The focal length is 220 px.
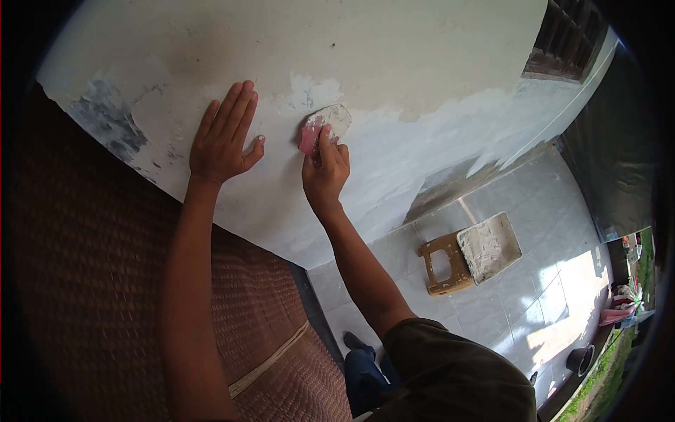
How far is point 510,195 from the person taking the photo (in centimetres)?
148.3

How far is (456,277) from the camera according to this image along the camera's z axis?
3.067ft

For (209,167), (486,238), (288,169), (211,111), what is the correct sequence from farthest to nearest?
(486,238) → (288,169) → (209,167) → (211,111)

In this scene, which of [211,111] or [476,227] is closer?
[211,111]

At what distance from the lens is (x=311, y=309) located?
4.309 feet

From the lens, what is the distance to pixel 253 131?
299mm

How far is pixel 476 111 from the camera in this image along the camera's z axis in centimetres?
46.6

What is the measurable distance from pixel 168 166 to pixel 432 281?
1344mm

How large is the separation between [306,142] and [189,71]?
21.8 cm

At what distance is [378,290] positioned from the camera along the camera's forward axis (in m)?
0.35

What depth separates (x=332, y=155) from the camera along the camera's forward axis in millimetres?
342

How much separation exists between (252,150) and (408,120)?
13.02 inches

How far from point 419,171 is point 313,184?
0.49 meters

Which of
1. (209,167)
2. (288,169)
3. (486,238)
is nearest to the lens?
(209,167)

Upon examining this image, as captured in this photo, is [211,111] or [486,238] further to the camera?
[486,238]

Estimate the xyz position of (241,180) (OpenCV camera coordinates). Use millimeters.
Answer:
(-189, -70, 393)

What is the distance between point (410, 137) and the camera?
494 mm

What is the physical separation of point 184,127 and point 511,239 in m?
1.40

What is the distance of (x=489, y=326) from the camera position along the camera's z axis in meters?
1.12

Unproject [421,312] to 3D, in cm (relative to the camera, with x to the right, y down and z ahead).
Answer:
(55.4, 63.0, 123.7)

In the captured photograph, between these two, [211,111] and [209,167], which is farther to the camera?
[209,167]

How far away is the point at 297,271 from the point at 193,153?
129.1 centimetres

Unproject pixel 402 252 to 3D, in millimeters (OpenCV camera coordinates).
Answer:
(445, 243, 1406)
